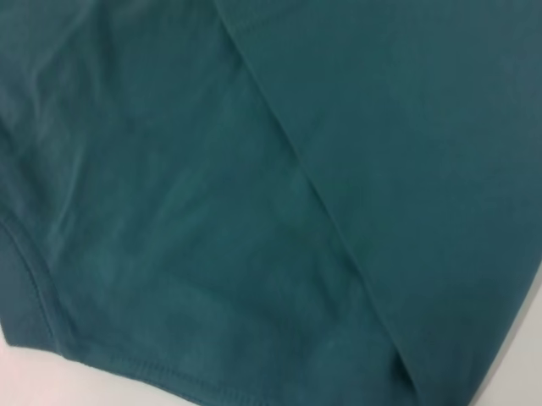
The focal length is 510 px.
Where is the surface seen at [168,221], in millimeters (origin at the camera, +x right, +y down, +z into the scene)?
(-45, 7, 214)

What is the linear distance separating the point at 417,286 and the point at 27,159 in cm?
17.5

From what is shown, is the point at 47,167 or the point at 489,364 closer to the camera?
the point at 489,364

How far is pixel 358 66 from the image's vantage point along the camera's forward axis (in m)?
0.21

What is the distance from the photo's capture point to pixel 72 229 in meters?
0.22

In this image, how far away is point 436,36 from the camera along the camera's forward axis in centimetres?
21.2

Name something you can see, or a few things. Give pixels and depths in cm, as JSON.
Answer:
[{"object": "blue shirt", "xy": [254, 211], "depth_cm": 21.0}]

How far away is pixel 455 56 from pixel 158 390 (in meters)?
0.18

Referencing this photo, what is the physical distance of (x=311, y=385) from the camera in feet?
0.63

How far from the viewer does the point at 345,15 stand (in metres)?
0.22

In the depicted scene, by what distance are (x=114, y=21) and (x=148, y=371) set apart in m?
0.15

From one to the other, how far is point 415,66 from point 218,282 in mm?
119

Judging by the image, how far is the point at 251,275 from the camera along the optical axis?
20.4 cm

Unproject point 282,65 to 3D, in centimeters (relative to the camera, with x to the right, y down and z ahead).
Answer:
(0.3, -6.0, 22.0)

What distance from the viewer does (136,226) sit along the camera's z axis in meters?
0.21

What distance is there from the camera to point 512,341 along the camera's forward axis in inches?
7.40
